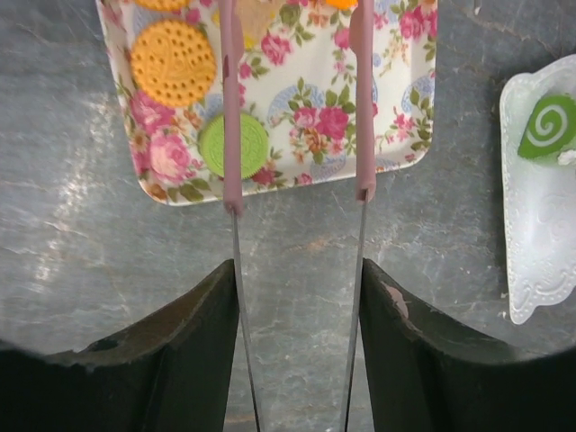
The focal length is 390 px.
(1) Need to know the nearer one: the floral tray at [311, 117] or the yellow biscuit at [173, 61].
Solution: The yellow biscuit
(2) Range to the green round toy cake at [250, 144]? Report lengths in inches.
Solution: Around 10.2in
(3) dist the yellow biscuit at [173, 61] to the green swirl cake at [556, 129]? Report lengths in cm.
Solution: Around 29.9cm
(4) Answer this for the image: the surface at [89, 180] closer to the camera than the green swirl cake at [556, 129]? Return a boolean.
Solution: True
